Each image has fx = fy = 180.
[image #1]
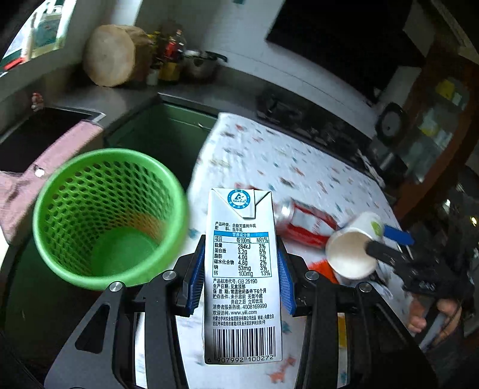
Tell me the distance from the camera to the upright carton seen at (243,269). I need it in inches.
3.6 inches.
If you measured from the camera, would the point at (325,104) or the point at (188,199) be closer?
The point at (188,199).
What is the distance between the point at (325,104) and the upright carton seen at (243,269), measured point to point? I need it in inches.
53.1 inches.
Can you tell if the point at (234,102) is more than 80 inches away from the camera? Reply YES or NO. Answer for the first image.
NO.
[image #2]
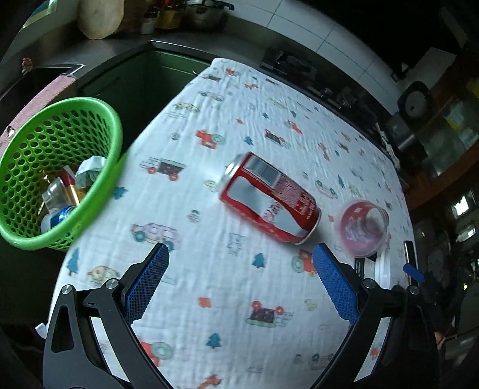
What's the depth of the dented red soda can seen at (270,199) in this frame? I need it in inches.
7.2 inches.
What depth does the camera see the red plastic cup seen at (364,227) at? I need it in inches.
9.3 inches.
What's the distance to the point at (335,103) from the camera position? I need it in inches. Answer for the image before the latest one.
42.8 inches.
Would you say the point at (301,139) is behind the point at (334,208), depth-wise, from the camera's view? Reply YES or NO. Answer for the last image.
YES.
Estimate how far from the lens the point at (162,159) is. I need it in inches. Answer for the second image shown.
8.8 inches.
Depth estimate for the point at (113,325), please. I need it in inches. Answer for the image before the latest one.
1.7 inches.
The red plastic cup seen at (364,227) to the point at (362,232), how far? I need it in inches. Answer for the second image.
0.4 inches.
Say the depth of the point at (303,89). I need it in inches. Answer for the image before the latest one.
41.3 inches.
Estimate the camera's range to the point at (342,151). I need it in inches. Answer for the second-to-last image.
37.2 inches.
